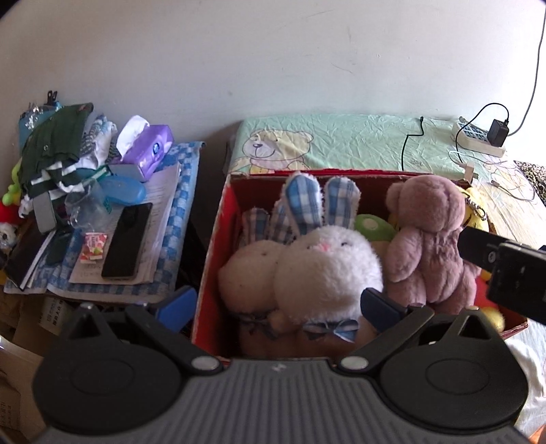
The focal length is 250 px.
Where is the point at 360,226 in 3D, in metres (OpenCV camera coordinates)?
(0.070, 0.000, 0.221)

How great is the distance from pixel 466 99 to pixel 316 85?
46.1cm

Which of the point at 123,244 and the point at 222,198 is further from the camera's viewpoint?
the point at 123,244

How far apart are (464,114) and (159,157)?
2.807ft

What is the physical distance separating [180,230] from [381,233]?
12.82 inches

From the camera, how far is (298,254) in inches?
6.57

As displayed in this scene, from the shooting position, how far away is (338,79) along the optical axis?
20.91 inches

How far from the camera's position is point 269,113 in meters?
0.606

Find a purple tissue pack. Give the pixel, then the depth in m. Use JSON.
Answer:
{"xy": [147, 147], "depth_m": 0.474}

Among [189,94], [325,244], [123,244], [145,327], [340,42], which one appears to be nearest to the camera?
[145,327]

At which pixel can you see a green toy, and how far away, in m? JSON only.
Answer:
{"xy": [370, 225], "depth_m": 0.220}

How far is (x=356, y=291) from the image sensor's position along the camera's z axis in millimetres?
149

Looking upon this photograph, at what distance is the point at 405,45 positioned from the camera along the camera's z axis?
441 millimetres

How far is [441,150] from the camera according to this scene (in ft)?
1.612

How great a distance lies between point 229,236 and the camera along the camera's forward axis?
24.7 centimetres

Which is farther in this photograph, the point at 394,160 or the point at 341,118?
the point at 341,118

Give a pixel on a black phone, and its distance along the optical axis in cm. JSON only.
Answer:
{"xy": [128, 245], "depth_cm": 37.4}

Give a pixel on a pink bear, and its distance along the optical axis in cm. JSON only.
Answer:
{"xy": [429, 245], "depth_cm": 16.9}

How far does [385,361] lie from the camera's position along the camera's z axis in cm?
6.2

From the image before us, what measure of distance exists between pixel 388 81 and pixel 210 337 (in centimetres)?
65.5

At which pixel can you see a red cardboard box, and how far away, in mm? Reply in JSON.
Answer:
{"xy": [213, 239], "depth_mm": 209}

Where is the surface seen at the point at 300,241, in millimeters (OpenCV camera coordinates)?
(13, 10, 179)

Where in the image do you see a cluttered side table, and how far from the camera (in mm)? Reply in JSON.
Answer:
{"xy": [185, 164], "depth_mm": 512}
